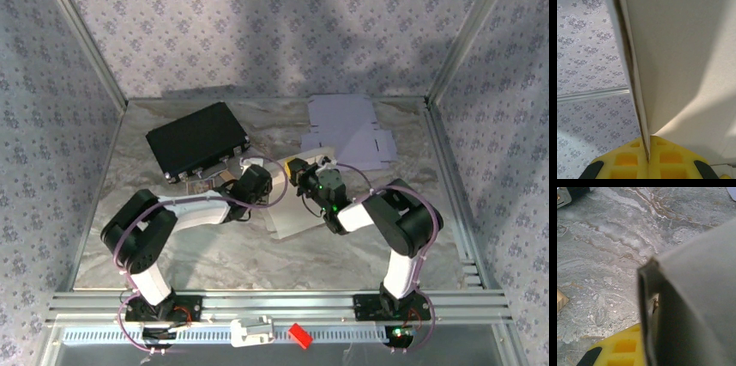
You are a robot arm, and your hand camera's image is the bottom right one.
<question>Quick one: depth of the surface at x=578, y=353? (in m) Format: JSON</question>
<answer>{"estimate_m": 0.128}</answer>
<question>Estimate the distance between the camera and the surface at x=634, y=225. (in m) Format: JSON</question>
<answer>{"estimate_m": 0.174}</answer>
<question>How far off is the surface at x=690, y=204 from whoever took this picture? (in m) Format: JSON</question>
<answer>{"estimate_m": 0.190}</answer>
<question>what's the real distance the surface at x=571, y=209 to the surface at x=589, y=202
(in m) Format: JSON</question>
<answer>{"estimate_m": 0.023}</answer>
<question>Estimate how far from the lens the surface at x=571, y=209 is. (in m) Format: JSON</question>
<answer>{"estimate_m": 0.175}</answer>
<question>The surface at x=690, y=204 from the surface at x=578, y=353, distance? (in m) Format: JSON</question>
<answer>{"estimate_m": 0.209}</answer>
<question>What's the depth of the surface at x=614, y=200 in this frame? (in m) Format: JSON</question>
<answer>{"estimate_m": 0.183}</answer>
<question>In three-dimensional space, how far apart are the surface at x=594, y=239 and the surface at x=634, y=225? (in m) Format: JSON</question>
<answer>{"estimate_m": 0.050}</answer>
